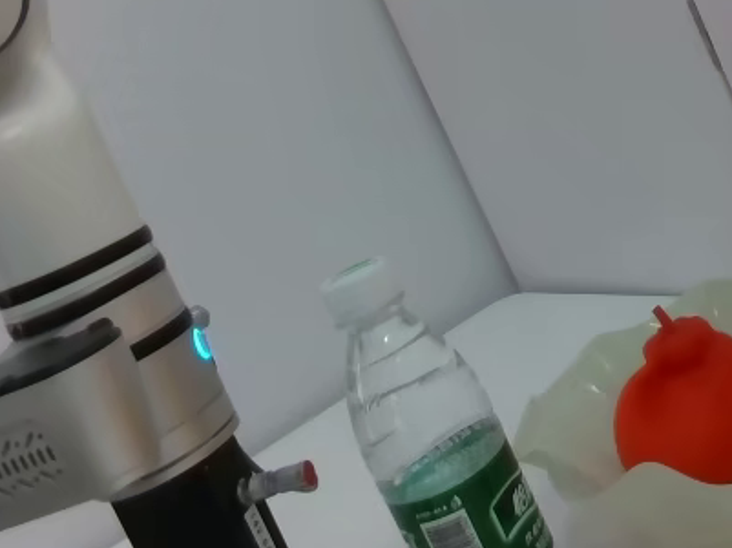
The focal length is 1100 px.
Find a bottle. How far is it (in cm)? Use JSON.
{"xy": [439, 452], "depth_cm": 46.8}
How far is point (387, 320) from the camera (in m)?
0.477
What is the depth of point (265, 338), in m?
0.944
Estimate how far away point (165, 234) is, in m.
0.912
